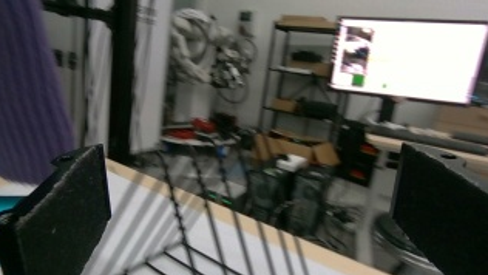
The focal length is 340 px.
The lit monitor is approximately 0.3 metres in width.
